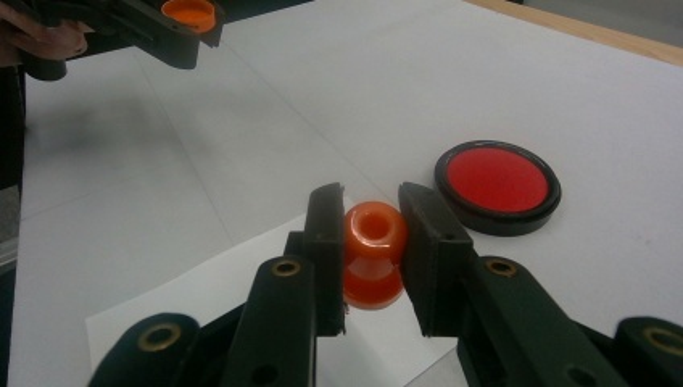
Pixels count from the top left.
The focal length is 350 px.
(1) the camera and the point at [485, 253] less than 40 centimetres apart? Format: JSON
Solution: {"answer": true}
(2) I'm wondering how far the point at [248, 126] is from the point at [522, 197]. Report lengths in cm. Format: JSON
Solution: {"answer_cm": 20.0}
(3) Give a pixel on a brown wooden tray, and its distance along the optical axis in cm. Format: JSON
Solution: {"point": null, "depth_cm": null}
